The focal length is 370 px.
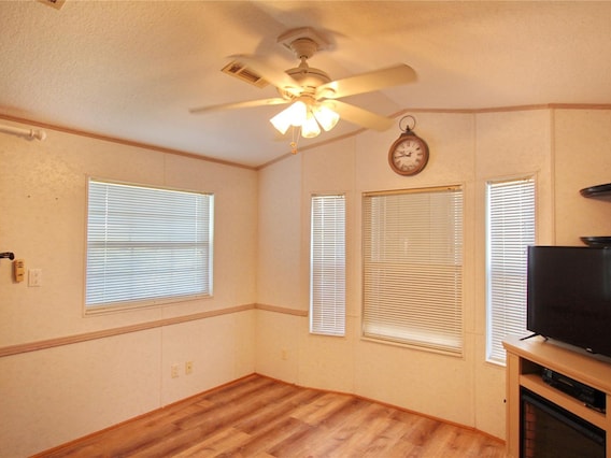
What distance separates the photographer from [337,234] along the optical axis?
3.76 m

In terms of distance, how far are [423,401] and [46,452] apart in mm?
2944

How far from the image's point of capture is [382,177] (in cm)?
349

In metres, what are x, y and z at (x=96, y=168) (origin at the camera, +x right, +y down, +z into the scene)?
(-1.69, -0.49, 3.01)

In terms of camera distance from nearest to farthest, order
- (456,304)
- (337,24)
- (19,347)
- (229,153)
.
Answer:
(337,24)
(19,347)
(456,304)
(229,153)

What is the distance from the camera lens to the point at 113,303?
3.14 m

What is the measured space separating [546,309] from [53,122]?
12.0 feet

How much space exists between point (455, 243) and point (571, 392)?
4.51 feet

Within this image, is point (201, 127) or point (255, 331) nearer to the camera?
point (201, 127)

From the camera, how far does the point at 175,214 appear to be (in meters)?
3.66

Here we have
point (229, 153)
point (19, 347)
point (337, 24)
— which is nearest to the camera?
point (337, 24)

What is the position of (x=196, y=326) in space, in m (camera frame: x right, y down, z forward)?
(-1.10, 0.98, 3.72)

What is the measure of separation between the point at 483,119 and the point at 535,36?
4.11 feet

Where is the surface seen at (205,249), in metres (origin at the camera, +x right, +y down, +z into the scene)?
(-1.05, 0.22, 3.93)

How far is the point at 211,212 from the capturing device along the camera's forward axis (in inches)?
155

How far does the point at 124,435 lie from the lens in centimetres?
294

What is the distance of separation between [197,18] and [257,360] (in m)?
3.54

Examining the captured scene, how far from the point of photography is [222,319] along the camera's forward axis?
3.96 meters

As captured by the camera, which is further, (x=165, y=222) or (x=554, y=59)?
(x=165, y=222)

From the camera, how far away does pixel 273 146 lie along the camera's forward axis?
3.83 metres

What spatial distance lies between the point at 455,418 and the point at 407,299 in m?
1.04

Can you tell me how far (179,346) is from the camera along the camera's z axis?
356 cm

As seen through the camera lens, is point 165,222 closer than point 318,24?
No
